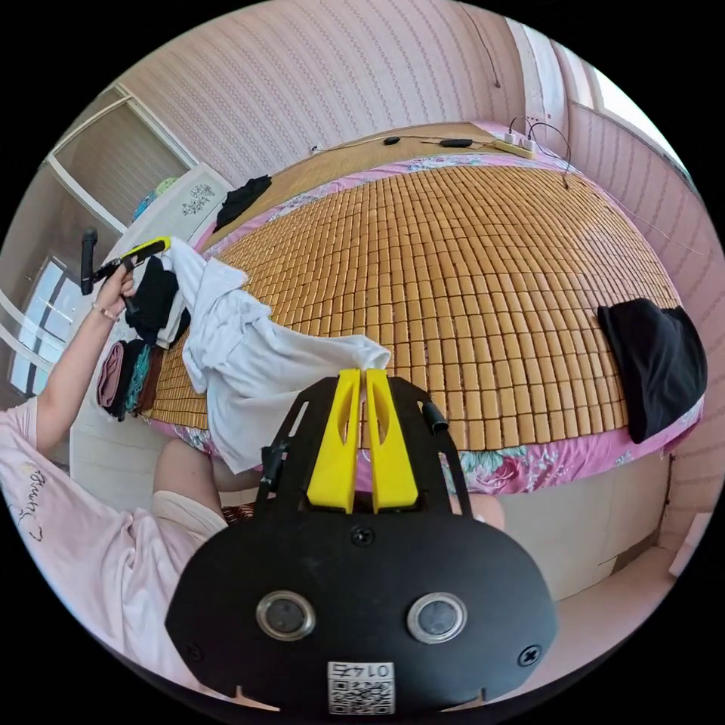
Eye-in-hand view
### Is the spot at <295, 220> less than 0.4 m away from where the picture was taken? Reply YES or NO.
NO

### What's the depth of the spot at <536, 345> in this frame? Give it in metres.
0.309 m

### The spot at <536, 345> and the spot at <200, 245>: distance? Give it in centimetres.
215.6 cm

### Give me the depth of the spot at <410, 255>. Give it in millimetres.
474 mm

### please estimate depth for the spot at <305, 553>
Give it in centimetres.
3.9 cm

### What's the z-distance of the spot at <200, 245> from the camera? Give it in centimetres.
127.9 cm

